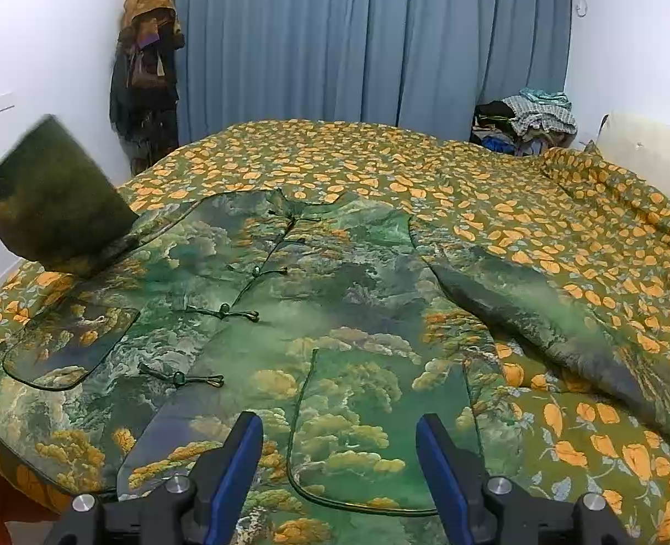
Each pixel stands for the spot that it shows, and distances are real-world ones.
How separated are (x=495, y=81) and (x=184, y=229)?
96.13 inches

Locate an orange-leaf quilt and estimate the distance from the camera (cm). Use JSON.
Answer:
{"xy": [620, 255], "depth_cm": 64.6}

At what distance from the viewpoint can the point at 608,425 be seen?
239mm

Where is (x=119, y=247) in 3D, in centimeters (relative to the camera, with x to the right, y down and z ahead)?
(-31.4, -4.9, 42.2)

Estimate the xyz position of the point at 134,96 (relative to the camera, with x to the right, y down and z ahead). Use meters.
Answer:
(-1.365, -1.286, 1.815)

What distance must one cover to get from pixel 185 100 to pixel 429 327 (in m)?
2.510

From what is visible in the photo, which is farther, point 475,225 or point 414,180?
point 414,180

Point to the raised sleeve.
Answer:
(52,206)

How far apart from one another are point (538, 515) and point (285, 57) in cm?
241.1

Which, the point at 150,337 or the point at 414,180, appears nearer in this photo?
the point at 150,337

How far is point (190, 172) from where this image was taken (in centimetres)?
88.6

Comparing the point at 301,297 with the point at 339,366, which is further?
the point at 301,297

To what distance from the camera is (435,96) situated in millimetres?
2027

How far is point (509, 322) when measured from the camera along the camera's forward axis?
340mm

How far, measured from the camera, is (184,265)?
0.407m

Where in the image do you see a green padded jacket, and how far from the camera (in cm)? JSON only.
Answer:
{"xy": [322, 327], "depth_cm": 31.0}

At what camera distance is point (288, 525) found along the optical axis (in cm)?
15.4

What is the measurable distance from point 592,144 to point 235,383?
202.7 centimetres

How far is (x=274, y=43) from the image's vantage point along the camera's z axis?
184.4cm

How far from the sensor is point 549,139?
1968 millimetres
